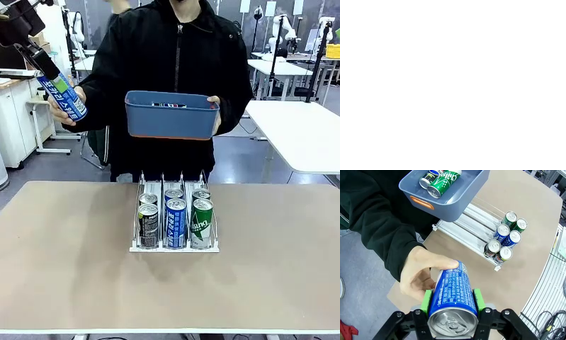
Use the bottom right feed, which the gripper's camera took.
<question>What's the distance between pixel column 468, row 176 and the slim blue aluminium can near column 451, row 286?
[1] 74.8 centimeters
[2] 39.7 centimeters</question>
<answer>2</answer>
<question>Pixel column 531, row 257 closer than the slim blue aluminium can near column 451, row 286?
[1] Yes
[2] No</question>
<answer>2</answer>
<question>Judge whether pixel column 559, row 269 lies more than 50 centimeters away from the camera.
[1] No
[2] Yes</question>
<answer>2</answer>
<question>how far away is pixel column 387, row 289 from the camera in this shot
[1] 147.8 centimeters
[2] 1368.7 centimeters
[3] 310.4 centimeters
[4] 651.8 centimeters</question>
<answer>1</answer>
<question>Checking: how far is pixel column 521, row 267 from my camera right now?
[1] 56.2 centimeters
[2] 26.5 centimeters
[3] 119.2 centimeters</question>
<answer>1</answer>
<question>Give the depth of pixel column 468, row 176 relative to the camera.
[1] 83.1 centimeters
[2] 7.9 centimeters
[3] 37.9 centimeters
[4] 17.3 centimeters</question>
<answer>3</answer>
